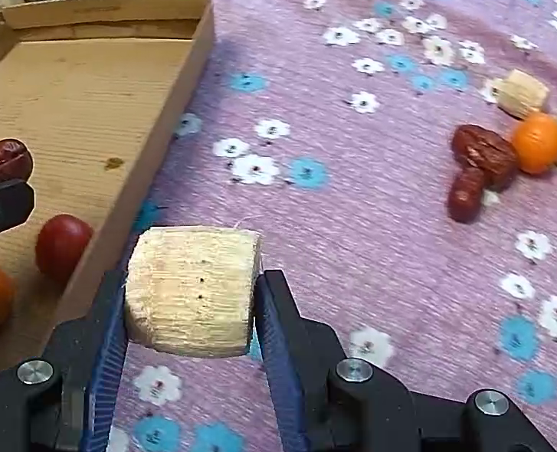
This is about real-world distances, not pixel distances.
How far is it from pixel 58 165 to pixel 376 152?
19.1 cm

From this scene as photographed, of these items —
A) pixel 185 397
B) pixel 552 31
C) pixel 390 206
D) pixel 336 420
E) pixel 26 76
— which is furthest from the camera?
pixel 552 31

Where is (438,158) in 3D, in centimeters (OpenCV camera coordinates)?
(9.7, -3.8, 27.0)

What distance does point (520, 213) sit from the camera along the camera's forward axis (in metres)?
0.24

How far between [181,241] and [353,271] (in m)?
0.13

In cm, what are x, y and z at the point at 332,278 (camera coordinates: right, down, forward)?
(2.6, 2.5, 22.7)

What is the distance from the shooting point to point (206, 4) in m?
0.31

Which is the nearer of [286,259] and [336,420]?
[336,420]

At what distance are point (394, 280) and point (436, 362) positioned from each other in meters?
0.05

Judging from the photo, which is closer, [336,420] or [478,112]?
[336,420]

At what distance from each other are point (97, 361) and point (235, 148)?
211mm

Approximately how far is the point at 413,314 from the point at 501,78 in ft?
0.65

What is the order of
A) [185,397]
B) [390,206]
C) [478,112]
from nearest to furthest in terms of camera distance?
[185,397]
[390,206]
[478,112]

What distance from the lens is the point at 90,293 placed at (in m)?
0.19

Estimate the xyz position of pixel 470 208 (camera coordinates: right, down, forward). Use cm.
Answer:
(10.1, -0.6, 23.3)

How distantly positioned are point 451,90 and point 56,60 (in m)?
0.31

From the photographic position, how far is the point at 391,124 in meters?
0.29

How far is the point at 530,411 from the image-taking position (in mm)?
180

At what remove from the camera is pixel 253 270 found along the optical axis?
0.377ft

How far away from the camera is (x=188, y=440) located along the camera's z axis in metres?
0.18

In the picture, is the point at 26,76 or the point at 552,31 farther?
the point at 552,31

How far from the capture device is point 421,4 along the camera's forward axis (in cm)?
37.0

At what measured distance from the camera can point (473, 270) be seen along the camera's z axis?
22.5 cm
